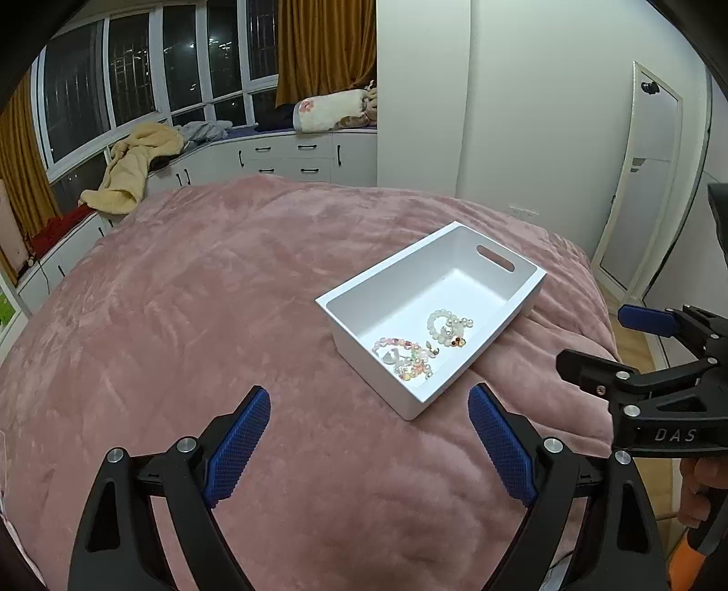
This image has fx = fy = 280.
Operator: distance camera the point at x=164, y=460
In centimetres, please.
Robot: ~6.1 cm.
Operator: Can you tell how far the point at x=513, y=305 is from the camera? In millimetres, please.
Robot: ~317 mm.
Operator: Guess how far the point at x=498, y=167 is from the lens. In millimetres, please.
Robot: ~1071 mm.
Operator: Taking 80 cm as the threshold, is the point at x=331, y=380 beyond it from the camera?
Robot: No.
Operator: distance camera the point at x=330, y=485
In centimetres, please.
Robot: ~27.5 cm.
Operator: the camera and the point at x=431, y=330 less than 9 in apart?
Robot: No.
